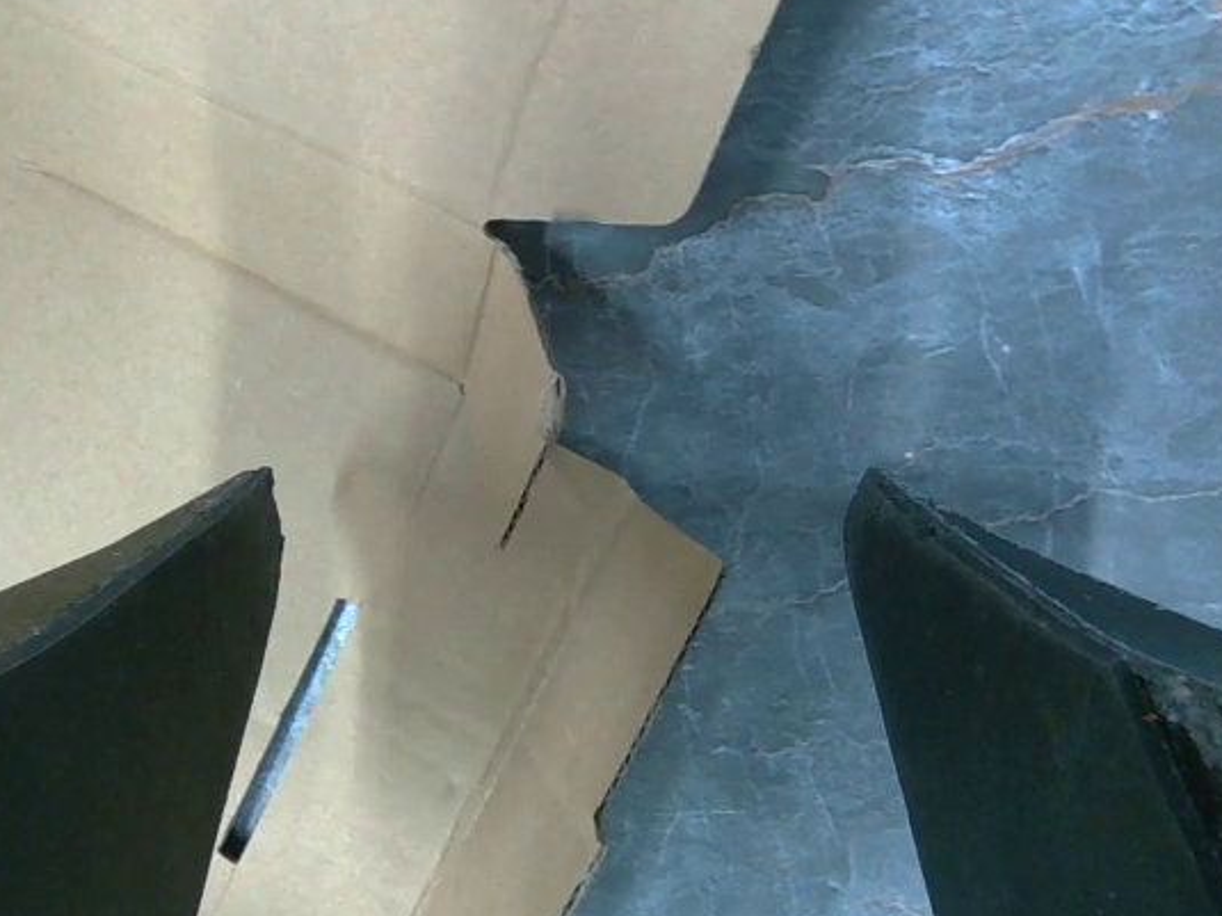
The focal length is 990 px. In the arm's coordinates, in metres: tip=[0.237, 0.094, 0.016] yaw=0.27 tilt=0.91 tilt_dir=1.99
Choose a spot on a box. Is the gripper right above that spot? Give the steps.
Box: at (87, 103)
Spot straight below the gripper: (575, 482)
Offset right in the picture: about -0.089 m
Offset up in the picture: about 0.067 m
Picture right, in the arm's axes = (cos(yaw), sin(yaw)) = (cos(0.27), sin(0.27)) = (0.964, 0.267)
Picture up, in the arm's axes = (-sin(yaw), cos(yaw)) = (-0.267, 0.964)
Move = offset right * picture right + offset up * picture up = -0.089 * (0.964, 0.267) + 0.067 * (-0.267, 0.964) = (-0.104, 0.041) m
New position = tip + move = (0.237, 0.094) + (-0.104, 0.041) = (0.133, 0.135) m
Length of the move = sqrt((-0.104)^2 + 0.041^2) = 0.112 m
Lined up (within 0.02 m)? 0.112 >= 0.02, so no
